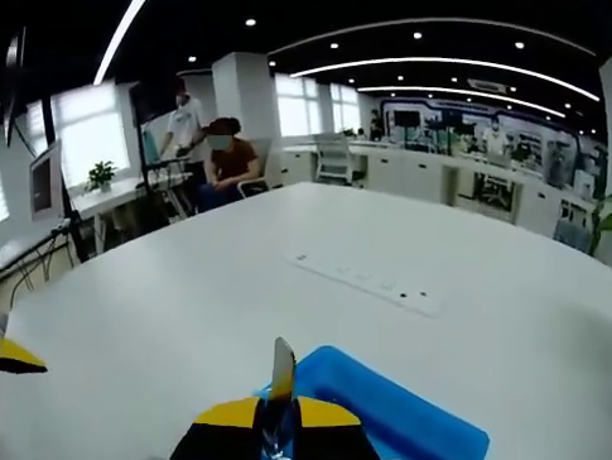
Which one is more in the foreground, pixel (x=177, y=224) or pixel (x=314, y=62)?
Answer:
pixel (x=177, y=224)
So how far away from us is pixel (x=453, y=135) in this picture?
Answer:
12.8 ft
Could you check which is nearer to the camera, pixel (x=466, y=450) or pixel (x=459, y=75)?
Answer:
pixel (x=466, y=450)
Please compute the straight-line distance between pixel (x=314, y=62) and pixel (x=459, y=75).
Answer:
8.5 ft
what depth is pixel (x=138, y=316) at
Answer:
1.1 ft
In this picture, how far from the camera is pixel (x=432, y=186)?
Answer:
7.1 ft
Straight-line distance, pixel (x=138, y=316) to pixel (x=177, y=224)?
Answer:
1.5 ft
How far is pixel (x=466, y=450) located from pixel (x=453, y=135)?
Answer:
15.9 ft
